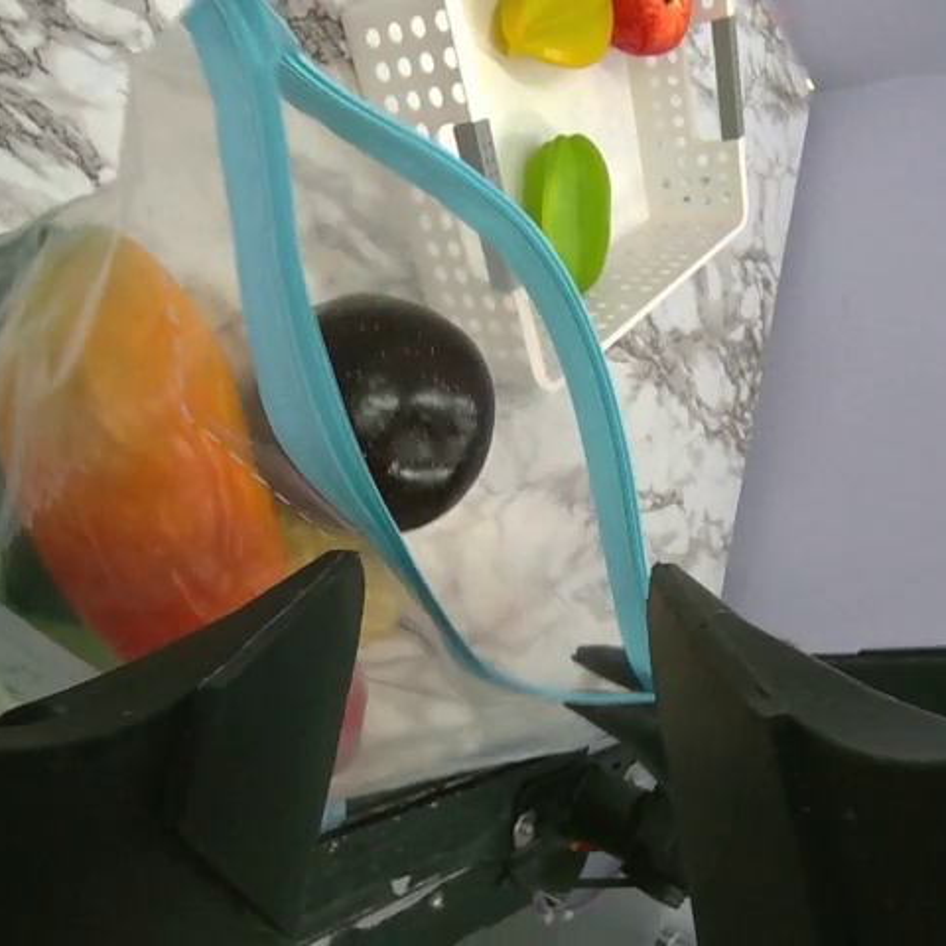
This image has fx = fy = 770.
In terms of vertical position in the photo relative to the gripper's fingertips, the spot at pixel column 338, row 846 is further down.
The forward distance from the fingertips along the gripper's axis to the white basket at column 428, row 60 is 294 millimetres.
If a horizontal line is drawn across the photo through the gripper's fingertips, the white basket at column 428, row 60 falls above it.
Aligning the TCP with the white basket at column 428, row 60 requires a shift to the left.
